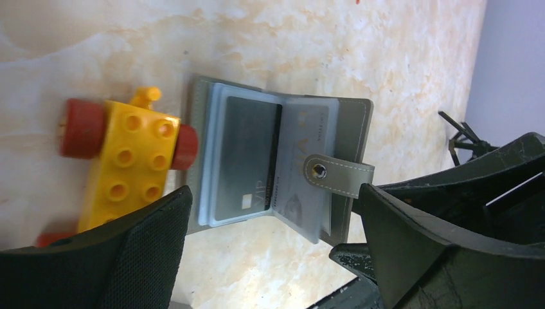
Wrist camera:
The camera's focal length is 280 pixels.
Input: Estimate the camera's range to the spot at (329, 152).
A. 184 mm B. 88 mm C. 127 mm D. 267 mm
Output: A
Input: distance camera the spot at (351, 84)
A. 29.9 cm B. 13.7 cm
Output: A
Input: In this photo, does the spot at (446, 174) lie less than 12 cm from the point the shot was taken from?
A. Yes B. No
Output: B
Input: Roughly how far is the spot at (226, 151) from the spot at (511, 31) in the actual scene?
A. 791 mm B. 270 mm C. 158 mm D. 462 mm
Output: A
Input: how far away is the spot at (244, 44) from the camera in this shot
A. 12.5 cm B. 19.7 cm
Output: B
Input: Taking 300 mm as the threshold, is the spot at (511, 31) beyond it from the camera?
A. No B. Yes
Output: B
